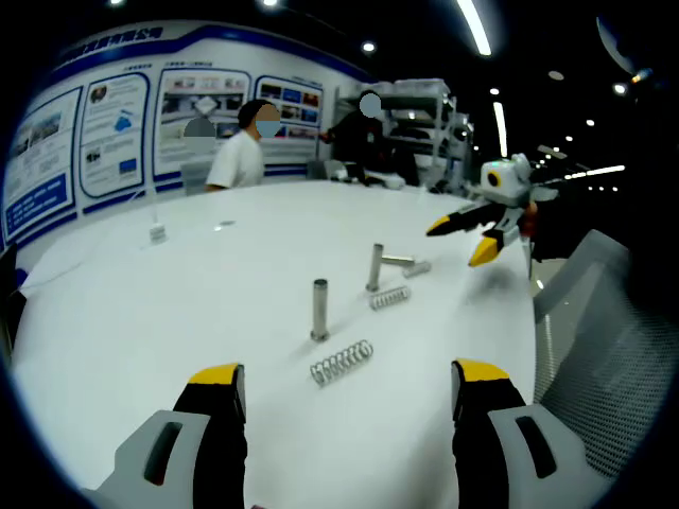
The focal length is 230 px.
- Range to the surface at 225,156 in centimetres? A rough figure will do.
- About 95 centimetres
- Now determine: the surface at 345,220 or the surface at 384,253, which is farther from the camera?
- The surface at 345,220
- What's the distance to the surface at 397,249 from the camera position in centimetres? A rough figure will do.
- About 40 centimetres
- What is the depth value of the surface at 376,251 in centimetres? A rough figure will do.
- About 25 centimetres
